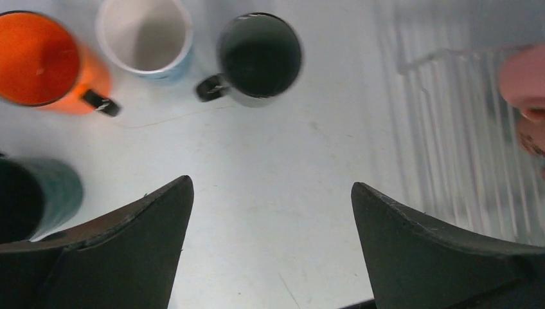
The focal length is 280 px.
Between the teal mug at (x=40, y=183) and the orange mug at (x=55, y=78), the end-of-arm tool is nearest to the teal mug.
